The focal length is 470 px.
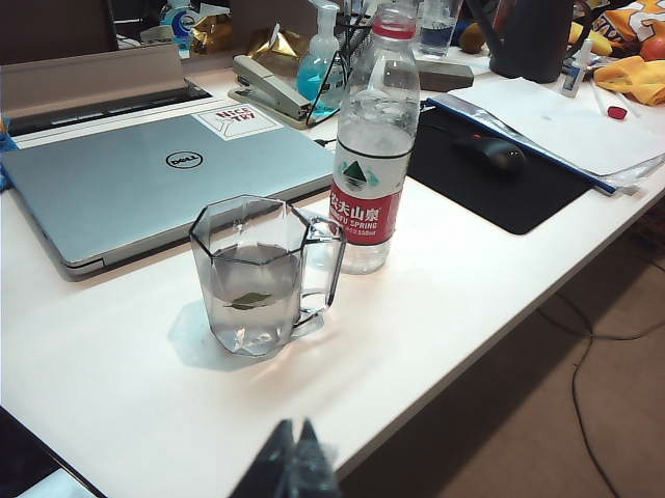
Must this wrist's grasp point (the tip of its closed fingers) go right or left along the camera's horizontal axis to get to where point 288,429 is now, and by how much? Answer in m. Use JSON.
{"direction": "left", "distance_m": 0.026}

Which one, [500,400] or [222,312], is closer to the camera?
[222,312]

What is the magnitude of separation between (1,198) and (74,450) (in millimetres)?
316

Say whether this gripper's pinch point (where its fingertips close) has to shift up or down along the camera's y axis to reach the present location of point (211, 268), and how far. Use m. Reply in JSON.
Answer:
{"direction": "up", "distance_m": 0.027}

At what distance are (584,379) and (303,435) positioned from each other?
1227 mm

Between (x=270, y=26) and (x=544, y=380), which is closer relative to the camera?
(x=270, y=26)

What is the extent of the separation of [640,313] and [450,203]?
130.6 cm

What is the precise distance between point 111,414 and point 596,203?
0.577m

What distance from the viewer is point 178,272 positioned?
1.390 ft

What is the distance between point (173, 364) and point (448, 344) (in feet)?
0.709

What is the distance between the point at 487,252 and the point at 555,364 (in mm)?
1000

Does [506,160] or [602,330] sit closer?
[506,160]

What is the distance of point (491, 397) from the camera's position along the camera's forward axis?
4.002 ft

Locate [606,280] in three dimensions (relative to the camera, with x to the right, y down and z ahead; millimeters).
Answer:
(921, 106, 1651)

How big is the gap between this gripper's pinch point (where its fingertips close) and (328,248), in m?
0.247

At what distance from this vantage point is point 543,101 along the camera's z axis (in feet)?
2.736

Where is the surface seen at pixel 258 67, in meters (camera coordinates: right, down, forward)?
(-0.124, -0.272, 0.705)

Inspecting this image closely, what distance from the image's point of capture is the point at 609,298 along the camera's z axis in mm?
1577

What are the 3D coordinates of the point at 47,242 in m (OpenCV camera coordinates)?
(-0.271, -0.007, 0.437)

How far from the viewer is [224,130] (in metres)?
0.605

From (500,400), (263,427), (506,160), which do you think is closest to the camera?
(263,427)

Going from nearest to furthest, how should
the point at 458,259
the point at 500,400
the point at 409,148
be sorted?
the point at 409,148
the point at 458,259
the point at 500,400

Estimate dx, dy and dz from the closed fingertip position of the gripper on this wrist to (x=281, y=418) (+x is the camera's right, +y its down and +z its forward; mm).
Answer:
(-32, 77, 228)

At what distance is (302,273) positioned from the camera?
0.330 m

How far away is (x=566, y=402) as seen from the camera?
4.055ft

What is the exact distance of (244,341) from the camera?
1.139 ft

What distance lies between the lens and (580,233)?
21.22 inches
